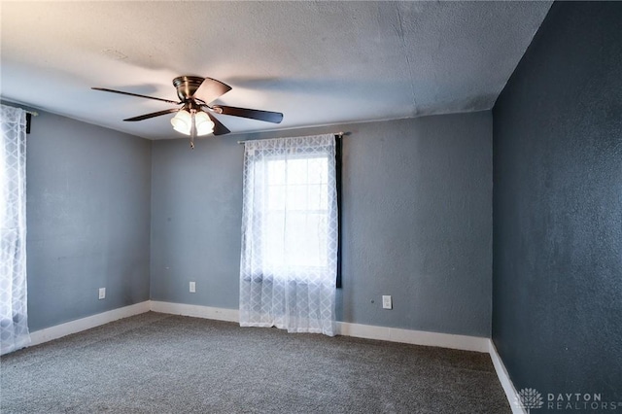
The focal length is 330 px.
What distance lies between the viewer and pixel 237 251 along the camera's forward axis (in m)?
3.85

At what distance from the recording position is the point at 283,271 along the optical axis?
3.50 m

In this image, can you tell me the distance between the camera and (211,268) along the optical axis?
395cm

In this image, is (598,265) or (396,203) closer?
(598,265)

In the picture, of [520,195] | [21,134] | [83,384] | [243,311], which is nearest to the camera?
[520,195]

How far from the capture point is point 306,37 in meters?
1.77

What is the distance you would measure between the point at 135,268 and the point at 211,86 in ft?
9.63

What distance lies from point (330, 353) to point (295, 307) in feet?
2.30

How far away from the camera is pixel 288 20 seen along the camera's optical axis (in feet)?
5.32

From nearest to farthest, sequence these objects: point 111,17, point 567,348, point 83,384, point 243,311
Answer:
point 567,348, point 111,17, point 83,384, point 243,311

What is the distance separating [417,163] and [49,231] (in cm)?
357

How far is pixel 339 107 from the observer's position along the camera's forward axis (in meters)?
2.91

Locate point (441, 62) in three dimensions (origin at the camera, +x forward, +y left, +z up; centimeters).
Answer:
(206, -81, 90)

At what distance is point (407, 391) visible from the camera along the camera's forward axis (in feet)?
7.42

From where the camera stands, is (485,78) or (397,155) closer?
(485,78)

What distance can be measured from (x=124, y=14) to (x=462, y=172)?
8.99 ft

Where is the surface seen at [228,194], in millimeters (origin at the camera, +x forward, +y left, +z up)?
(3896, 965, 143)

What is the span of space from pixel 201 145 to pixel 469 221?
3083 mm

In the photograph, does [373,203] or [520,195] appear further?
[373,203]

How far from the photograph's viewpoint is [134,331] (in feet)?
11.1

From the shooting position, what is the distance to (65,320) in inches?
129

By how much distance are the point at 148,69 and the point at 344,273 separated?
7.98 feet

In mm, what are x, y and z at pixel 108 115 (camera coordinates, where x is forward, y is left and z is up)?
(3225, 1970, 893)
